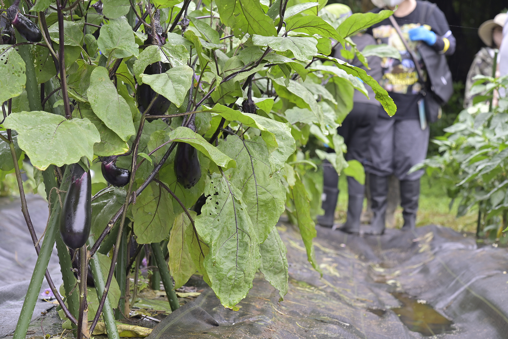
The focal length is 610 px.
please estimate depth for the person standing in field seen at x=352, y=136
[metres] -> 3.18 m.
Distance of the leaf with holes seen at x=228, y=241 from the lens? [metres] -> 1.16 m.
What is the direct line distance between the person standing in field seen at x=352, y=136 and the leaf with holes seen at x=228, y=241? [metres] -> 2.12 m.
